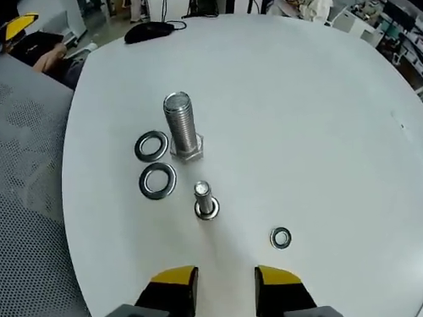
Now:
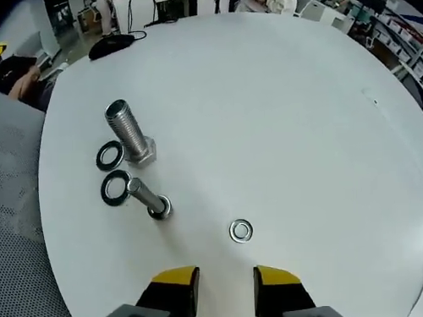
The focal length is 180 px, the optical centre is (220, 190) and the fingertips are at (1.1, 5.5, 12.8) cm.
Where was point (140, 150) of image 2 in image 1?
[190, 146]
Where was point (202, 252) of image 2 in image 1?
[242, 255]
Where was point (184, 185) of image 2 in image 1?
[230, 187]
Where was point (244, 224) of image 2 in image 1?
[284, 232]
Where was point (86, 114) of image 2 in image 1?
[120, 98]
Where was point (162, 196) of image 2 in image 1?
[212, 197]
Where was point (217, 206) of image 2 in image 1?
[259, 211]
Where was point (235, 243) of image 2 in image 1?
[273, 249]
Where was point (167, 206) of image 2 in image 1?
[215, 208]
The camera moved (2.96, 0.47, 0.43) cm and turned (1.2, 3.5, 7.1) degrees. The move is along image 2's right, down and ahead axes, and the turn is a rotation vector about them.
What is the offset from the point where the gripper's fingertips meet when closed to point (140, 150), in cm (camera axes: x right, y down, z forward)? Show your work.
Same point in image 1: (190, 146)
Lens distortion: too large to triangulate
Depth ≈ 14.0 cm
Right of the camera ≈ -6.9 cm
Down from the camera ≈ -3.4 cm
Offset = (right, down, depth) - fingertips = (-6.9, -3.4, 14.0) - (1.1, 5.5, 12.8) = (-8.0, -8.9, 1.2) cm
Would closing now pinch that exact spot? no
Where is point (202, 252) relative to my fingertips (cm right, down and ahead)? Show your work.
Same point in image 1: (242, 255)
Lens distortion: small
Corrected for the turn = (242, 255) rotated by (-1.2, -3.5, -7.1) degrees = (239, 256)
Disparity in x = 239 - 202 = 37 px
Pixels from centre = 239 - 220 = 19 px
Depth = (focal length * move right - pixels from centre * move ahead) / disparity = (180 * 2.96 - 19 * 0.43) / 37 = (532.8 - 8.17) / 37 = 524.63 / 37 = 14.2 cm
Right of the camera ≈ -1.5 cm
Down from the camera ≈ 5.2 cm
Offset = (right, down, depth) - fingertips = (-1.5, 5.2, 14.2) - (1.1, 5.5, 12.8) = (-2.6, -0.3, 1.4) cm
Would closing now pinch that exact spot? maybe
